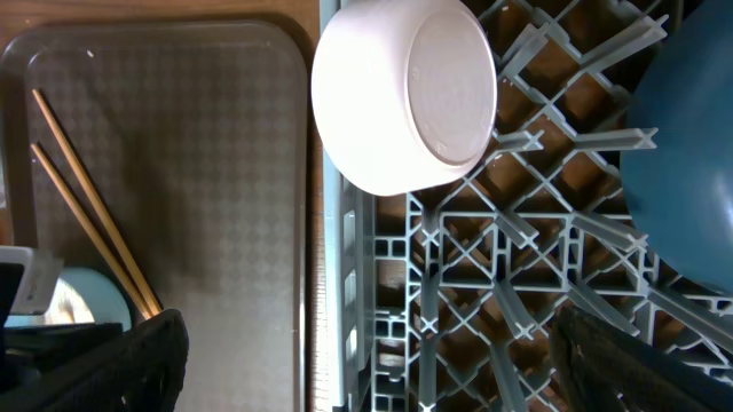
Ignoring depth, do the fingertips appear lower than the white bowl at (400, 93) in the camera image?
yes

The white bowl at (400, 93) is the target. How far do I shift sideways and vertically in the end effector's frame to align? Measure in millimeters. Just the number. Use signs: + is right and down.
(16, -47)

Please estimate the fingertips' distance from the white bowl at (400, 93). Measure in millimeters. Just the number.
116

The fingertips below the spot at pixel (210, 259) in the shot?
yes

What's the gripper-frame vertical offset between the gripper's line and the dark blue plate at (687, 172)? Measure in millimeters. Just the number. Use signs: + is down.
-9

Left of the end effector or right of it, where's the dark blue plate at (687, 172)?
right

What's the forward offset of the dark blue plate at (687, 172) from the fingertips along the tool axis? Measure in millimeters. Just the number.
104

